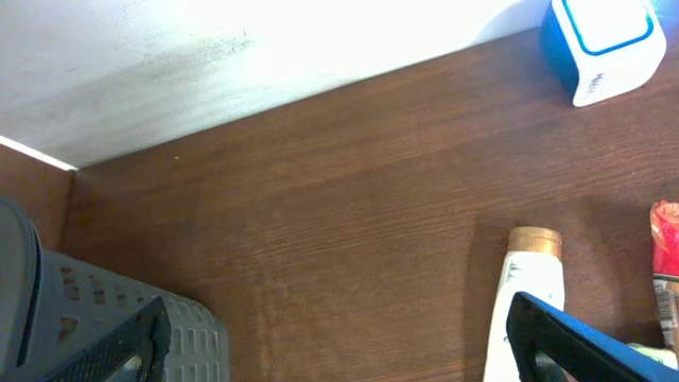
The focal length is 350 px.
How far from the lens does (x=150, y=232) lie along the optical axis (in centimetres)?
52.1

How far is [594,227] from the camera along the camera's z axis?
37.0cm

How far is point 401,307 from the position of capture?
0.391 meters

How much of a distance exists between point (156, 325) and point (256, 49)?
0.428 metres

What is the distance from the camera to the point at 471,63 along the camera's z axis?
48.6 cm

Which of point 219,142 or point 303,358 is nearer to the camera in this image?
point 303,358

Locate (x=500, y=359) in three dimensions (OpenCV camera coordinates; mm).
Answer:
(155, 163, 333)

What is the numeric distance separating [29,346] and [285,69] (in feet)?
1.350

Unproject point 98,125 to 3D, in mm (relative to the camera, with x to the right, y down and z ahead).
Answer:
(-376, -103, 529)

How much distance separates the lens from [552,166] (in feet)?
1.332

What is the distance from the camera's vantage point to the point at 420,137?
18.26 inches

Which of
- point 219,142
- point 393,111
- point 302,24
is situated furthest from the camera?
point 219,142

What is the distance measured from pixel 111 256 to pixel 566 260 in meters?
0.613

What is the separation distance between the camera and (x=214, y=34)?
1.378 feet

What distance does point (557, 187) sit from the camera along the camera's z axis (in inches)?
15.59

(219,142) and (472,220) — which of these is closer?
(472,220)

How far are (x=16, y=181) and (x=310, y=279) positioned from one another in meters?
0.483

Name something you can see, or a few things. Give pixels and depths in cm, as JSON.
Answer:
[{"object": "grey basket", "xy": [96, 317], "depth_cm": 22.9}]
